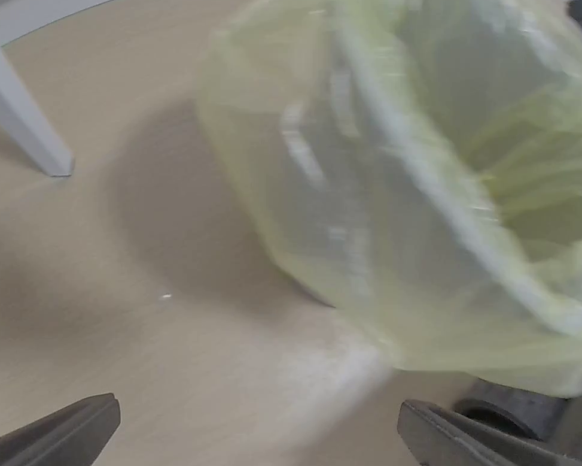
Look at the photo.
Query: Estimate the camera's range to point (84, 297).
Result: 25.3 cm.
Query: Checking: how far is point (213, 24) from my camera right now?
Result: 38.7 cm.
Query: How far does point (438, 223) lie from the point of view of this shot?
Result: 10.3 cm.
